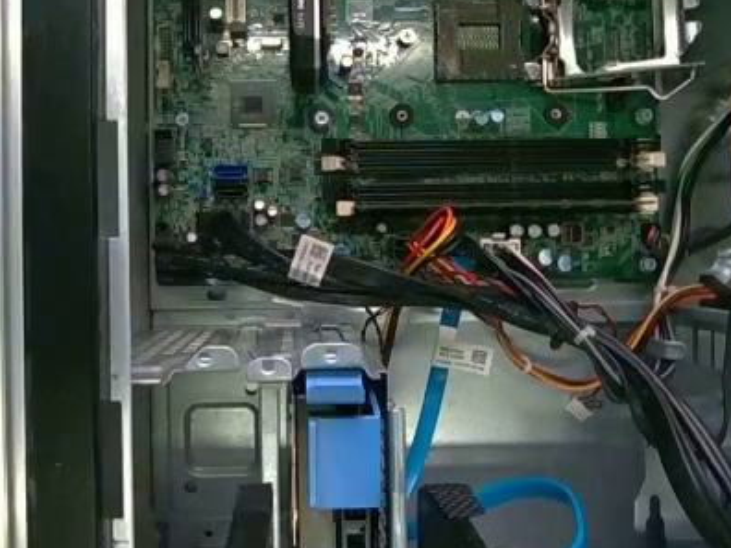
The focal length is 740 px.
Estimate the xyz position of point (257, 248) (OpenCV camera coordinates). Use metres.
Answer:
(-0.042, -0.010, 0.285)

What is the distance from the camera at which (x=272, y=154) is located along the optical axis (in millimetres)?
345

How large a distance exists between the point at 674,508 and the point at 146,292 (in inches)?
9.72

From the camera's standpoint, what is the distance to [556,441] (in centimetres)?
38.1

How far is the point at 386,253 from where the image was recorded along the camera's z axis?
0.35 meters

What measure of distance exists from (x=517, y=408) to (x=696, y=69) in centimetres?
18.1

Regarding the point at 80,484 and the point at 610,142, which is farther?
the point at 610,142

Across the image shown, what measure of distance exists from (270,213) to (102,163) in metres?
0.15

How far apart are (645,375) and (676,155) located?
136mm

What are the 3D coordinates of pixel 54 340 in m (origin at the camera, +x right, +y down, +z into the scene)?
(-0.081, 0.017, 0.186)

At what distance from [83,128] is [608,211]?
0.843 feet

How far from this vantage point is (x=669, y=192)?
1.221 feet

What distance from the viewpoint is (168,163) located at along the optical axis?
0.34m

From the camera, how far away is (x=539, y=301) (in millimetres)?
304

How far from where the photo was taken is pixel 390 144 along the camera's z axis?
343mm

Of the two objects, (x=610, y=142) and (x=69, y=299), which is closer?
(x=69, y=299)

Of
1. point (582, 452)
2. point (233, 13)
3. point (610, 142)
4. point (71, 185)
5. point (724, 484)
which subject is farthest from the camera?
point (582, 452)

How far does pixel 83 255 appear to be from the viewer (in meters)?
0.19

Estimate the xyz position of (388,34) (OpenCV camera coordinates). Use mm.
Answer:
(11, -116, 350)

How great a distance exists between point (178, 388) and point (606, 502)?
0.22m

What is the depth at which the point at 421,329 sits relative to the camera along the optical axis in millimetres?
368

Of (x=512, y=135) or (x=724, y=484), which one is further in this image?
(x=512, y=135)

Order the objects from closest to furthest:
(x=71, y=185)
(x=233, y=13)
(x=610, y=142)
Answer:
(x=71, y=185), (x=233, y=13), (x=610, y=142)
